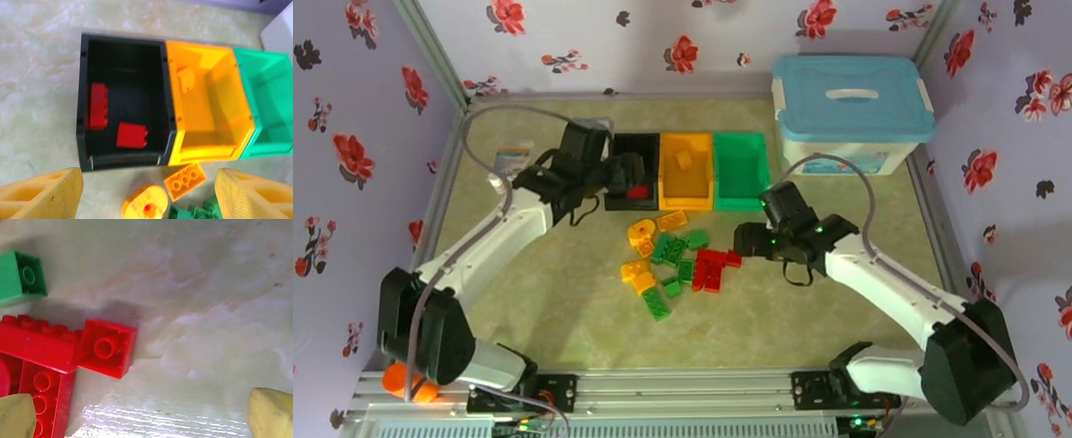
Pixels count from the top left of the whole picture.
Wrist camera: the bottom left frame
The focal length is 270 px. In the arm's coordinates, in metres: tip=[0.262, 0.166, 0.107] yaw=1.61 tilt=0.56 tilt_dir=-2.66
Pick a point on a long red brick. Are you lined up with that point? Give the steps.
Long red brick: at (33, 338)
Spot straight below the gripper: (176, 359)
Error right in the image ≈ -0.087 m
Error up in the image ≈ 0.018 m
Image right, in the arm's axes = (cos(yaw), sin(yaw)) = (cos(1.61), sin(1.61)) = (-0.039, 0.999)
Image up, in the arm's axes = (-sin(yaw), cos(yaw)) = (-0.999, -0.039)
Move = error right · image right + error up · image up = -0.087 · (-0.039, 0.999) + 0.018 · (-0.999, -0.039) = (-0.015, -0.088) m
Goal = tip + move = (0.262, 0.166) + (-0.015, -0.088) = (0.247, 0.078) m
Distance to move = √((-0.015)² + (-0.088)²) = 0.089 m
Lined up (within 0.02 m)? 0.089 ≥ 0.02, so no
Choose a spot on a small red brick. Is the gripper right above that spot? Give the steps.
Small red brick: at (106, 347)
Spot straight below the gripper: (176, 359)
Error right in the image ≈ -0.043 m
Error up in the image ≈ 0.011 m
Image right, in the arm's axes = (cos(yaw), sin(yaw)) = (cos(1.61), sin(1.61)) = (-0.039, 0.999)
Image up, in the arm's axes = (-sin(yaw), cos(yaw)) = (-0.999, -0.039)
Move = error right · image right + error up · image up = -0.043 · (-0.039, 0.999) + 0.011 · (-0.999, -0.039) = (-0.009, -0.043) m
Goal = tip + move = (0.262, 0.166) + (-0.009, -0.043) = (0.253, 0.123) m
Distance to move = √((-0.009)² + (-0.043)²) = 0.044 m
Lined up (within 0.02 m)? 0.044 ≥ 0.02, so no
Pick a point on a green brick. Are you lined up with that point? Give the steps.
Green brick: at (5, 278)
Spot straight below the gripper: (176, 359)
Error right in the image ≈ -0.108 m
Error up in the image ≈ 0.058 m
Image right, in the arm's axes = (cos(yaw), sin(yaw)) = (cos(1.61), sin(1.61)) = (-0.039, 0.999)
Image up, in the arm's axes = (-sin(yaw), cos(yaw)) = (-0.999, -0.039)
Move = error right · image right + error up · image up = -0.108 · (-0.039, 0.999) + 0.058 · (-0.999, -0.039) = (-0.054, -0.110) m
Goal = tip + move = (0.262, 0.166) + (-0.054, -0.110) = (0.208, 0.056) m
Distance to move = √((-0.054)² + (-0.110)²) = 0.123 m
Lined up (within 0.02 m)? 0.123 ≥ 0.02, so no
